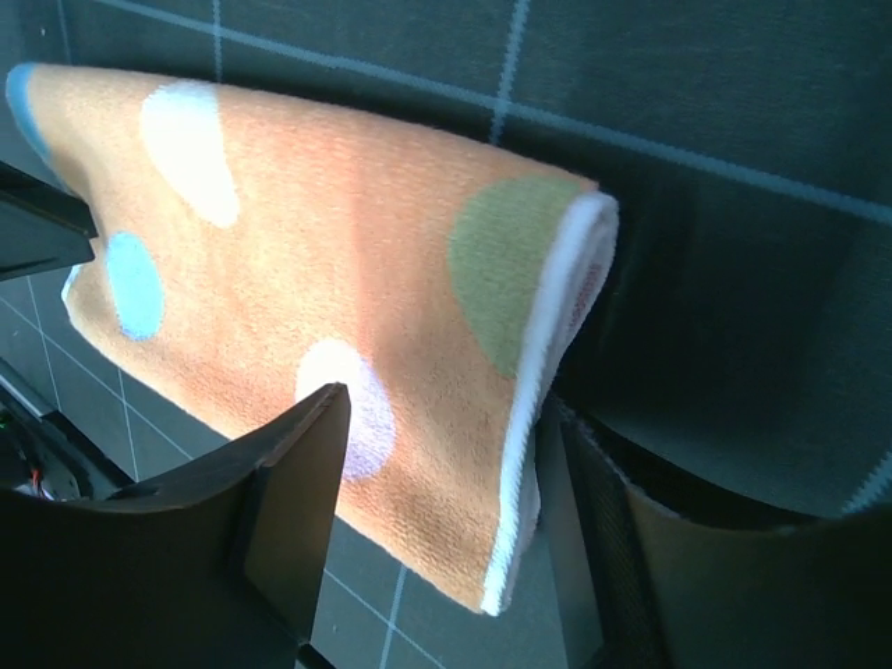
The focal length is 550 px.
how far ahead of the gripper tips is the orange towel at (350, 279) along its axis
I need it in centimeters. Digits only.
2.4
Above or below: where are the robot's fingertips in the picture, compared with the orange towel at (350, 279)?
below
